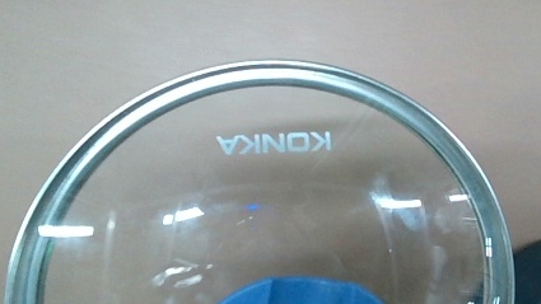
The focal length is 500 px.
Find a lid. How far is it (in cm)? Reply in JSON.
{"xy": [243, 173], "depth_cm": 31.9}
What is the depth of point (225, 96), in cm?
31.1
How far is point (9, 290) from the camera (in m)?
0.166
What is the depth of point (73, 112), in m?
0.325
